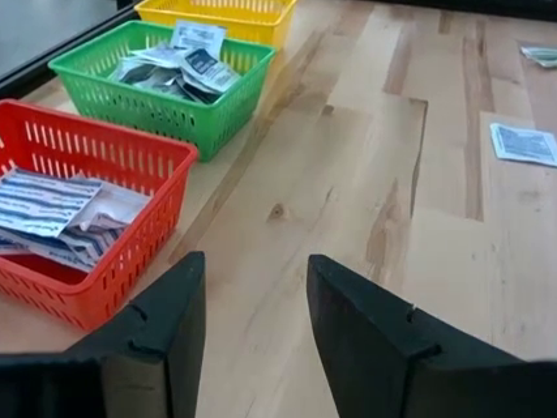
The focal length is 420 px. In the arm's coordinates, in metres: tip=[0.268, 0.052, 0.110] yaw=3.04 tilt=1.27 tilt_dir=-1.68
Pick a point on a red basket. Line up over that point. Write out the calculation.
Red basket: pixel (28, 136)
Where the gripper would land: below the picture
Gap right in the picture: about -0.143 m
Gap up in the picture: about 0.183 m
Picture right, in the arm's axes = (cos(yaw), sin(yaw)) = (cos(3.04), sin(3.04)) = (-0.995, 0.101)
Picture up, in the arm's axes = (-sin(yaw), cos(yaw)) = (-0.101, -0.995)
Move = gap right * picture right + gap up * picture up = -0.143 * (-0.995, 0.101) + 0.183 * (-0.101, -0.995) = (0.124, -0.197) m
Target = tip + move = (0.268, 0.052) + (0.124, -0.197) = (0.392, -0.145) m
Length of the move = sqrt(0.124^2 + (-0.197)^2) = 0.233 m
Lined up before the move (within 0.02 m)? 0.233 >= 0.02, so no
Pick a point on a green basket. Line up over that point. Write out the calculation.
Green basket: pixel (193, 122)
Where the gripper would land: below the picture
Gap right in the picture: about -0.029 m
Gap up in the picture: about 0.202 m
Picture right, in the arm's axes = (cos(yaw), sin(yaw)) = (cos(3.04), sin(3.04)) = (-0.995, 0.101)
Picture up, in the arm's axes = (-sin(yaw), cos(yaw)) = (-0.101, -0.995)
Move = gap right * picture right + gap up * picture up = -0.029 * (-0.995, 0.101) + 0.202 * (-0.101, -0.995) = (0.008, -0.204) m
Target = tip + move = (0.268, 0.052) + (0.008, -0.204) = (0.276, -0.152) m
Length of the move = sqrt(0.008^2 + (-0.204)^2) = 0.204 m
Lined up before the move (within 0.02 m)? 0.204 >= 0.02, so no
